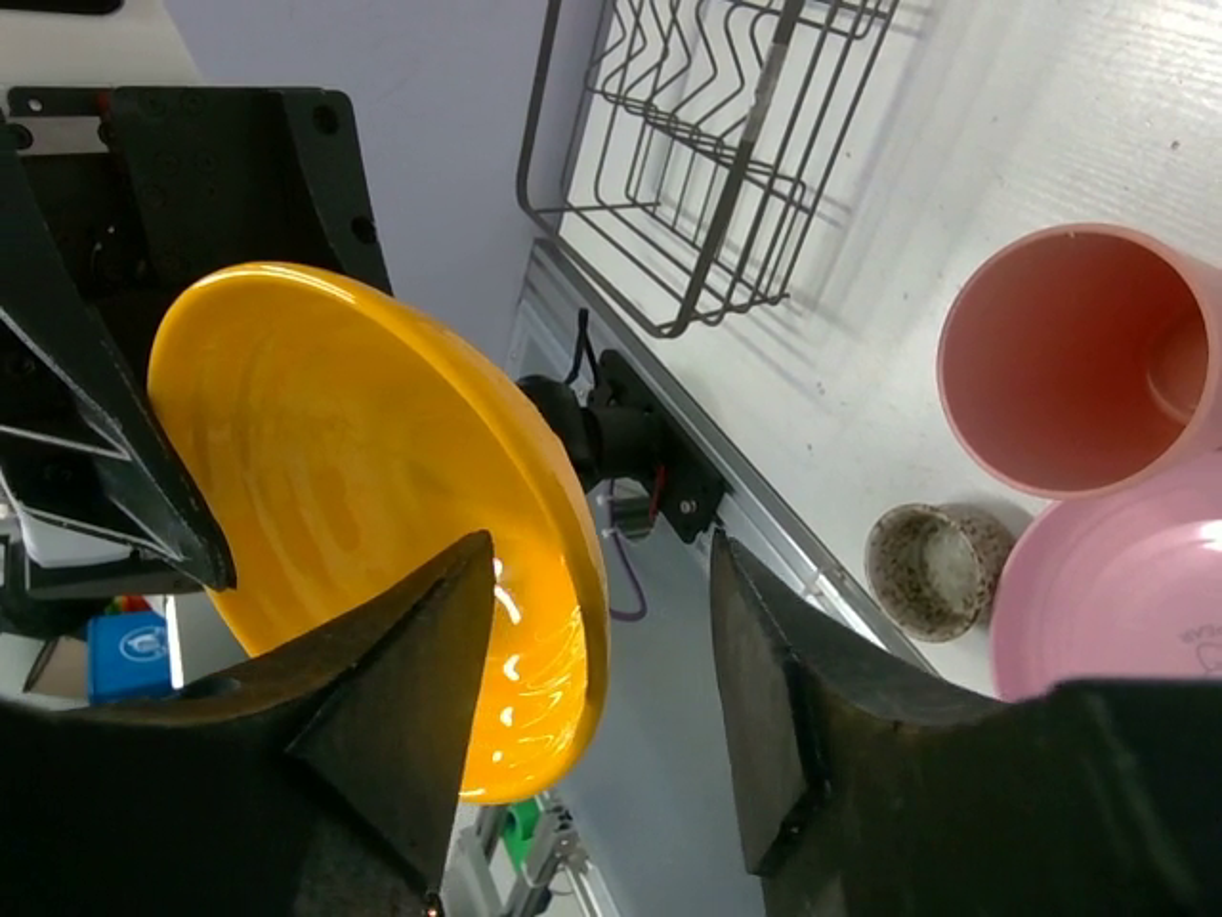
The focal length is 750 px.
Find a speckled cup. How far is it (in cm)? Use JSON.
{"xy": [936, 558], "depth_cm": 42.0}
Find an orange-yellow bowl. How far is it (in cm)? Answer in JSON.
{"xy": [346, 438], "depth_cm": 18.8}
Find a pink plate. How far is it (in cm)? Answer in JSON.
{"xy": [1110, 591], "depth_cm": 34.4}
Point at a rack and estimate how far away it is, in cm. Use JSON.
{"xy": [718, 104], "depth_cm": 55.3}
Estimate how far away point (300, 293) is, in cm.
14.6
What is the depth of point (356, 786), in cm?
7.4
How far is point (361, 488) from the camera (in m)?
0.195
